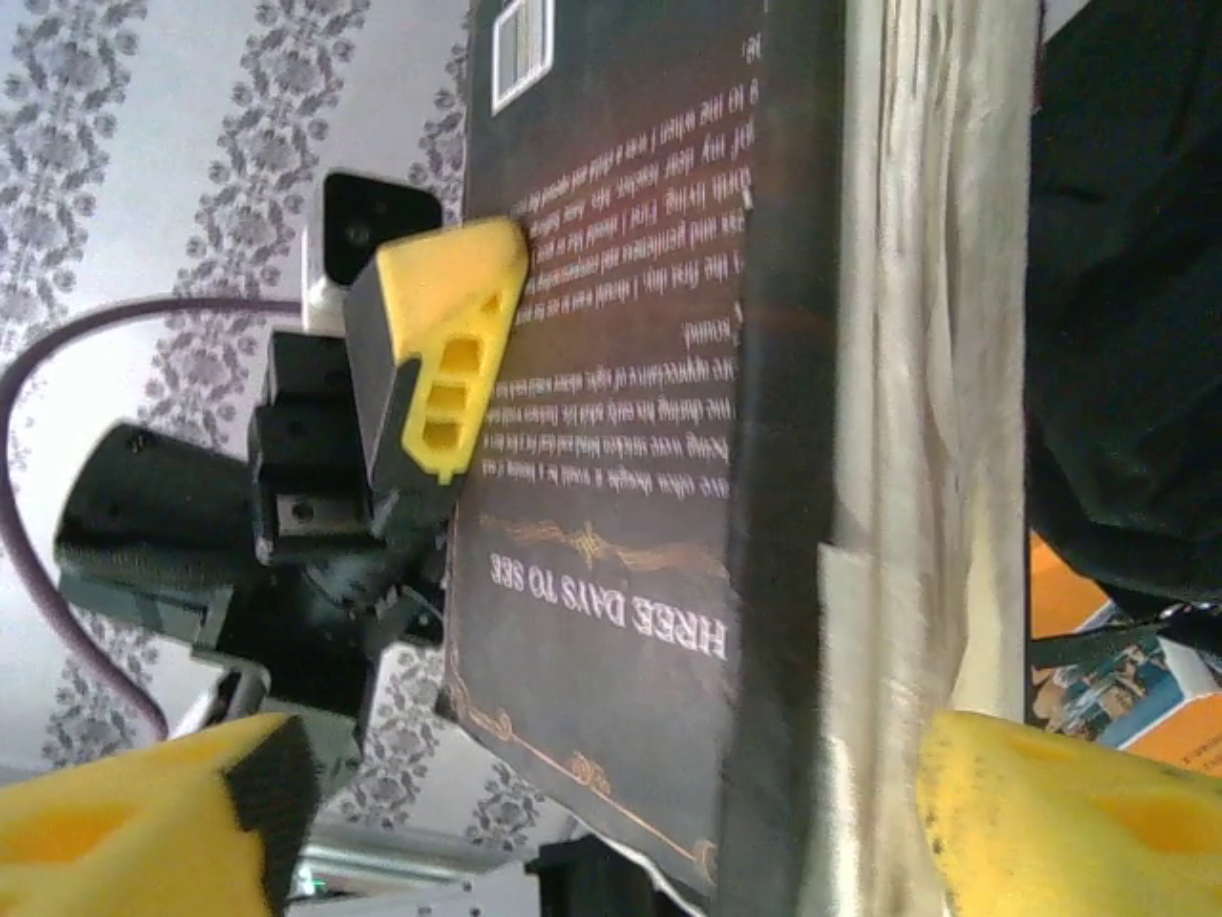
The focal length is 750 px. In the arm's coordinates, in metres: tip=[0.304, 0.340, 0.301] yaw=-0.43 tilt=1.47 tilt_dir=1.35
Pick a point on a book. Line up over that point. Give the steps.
Book: at (650, 383)
Going straight down, the gripper lands at: (835, 808)
Error right in the picture: about 0.016 m, ignoring height (the point only appears left of the landing spot because of the viewpoint)
Error up in the picture: about 0.060 m
Picture right, in the arm's axes = (cos(yaw), sin(yaw)) = (cos(-0.43), sin(-0.43)) = (0.909, -0.417)
Picture up, in the arm's axes = (-sin(yaw), cos(yaw)) = (0.417, 0.909)
Move = error right * picture right + error up * picture up = 0.016 * (0.909, -0.417) + 0.060 * (0.417, 0.909) = (0.040, 0.048) m
Goal = tip + move = (0.304, 0.340) + (0.040, 0.048) = (0.344, 0.388) m
Distance to move = sqrt(0.040^2 + 0.048^2) = 0.062 m
Lined up before moving (within 0.02 m)? 0.062 >= 0.02, so no
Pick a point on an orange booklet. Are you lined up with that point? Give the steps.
Orange booklet: at (1127, 709)
Going straight down, the gripper lands at: (835, 808)
Error right in the picture: about -0.071 m, ignoring height (the point only appears right of the landing spot because of the viewpoint)
Error up in the picture: about 0.126 m
Picture right, in the arm's axes = (cos(yaw), sin(yaw)) = (cos(-0.43), sin(-0.43)) = (0.909, -0.417)
Picture up, in the arm's axes = (-sin(yaw), cos(yaw)) = (0.417, 0.909)
Move = error right * picture right + error up * picture up = -0.071 * (0.909, -0.417) + 0.126 * (0.417, 0.909) = (-0.012, 0.144) m
Goal = tip + move = (0.304, 0.340) + (-0.012, 0.144) = (0.292, 0.484) m
Distance to move = sqrt((-0.012)^2 + 0.144^2) = 0.144 m
Lined up (within 0.02 m)? 0.144 >= 0.02, so no
